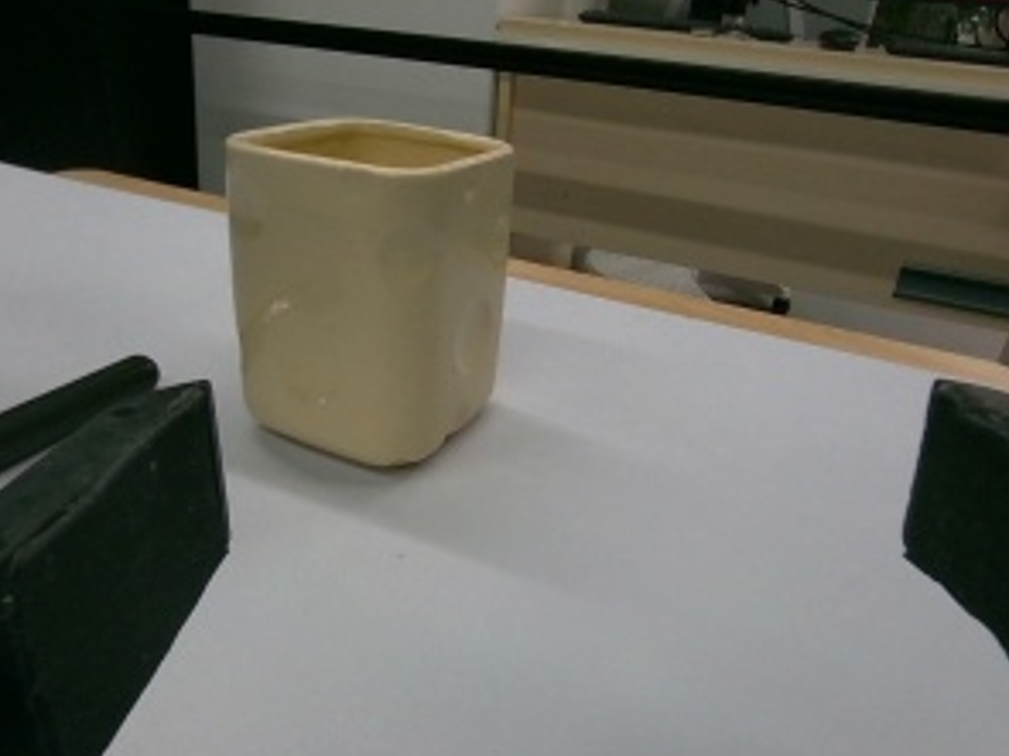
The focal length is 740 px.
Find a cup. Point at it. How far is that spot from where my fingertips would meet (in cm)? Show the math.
Where the fingertips would meet: pixel (559, 419), depth ~ 11.2 cm
Cup: pixel (367, 200), depth ~ 21.9 cm
Ahead = object depth - fingertip depth = 21.9 - 11.2 = 10.7 cm
Right of the fingertips ~ -4.8 cm
Down from the fingertips ~ -5.7 cm
Distance = sqrt(ahead**2 + right**2 + down**2) = sqrt(10.7**2 + (-4.8)**2 + (-5.7)**2) = 13.0 cm
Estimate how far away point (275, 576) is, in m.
0.219
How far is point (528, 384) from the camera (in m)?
0.342
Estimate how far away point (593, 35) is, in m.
1.300
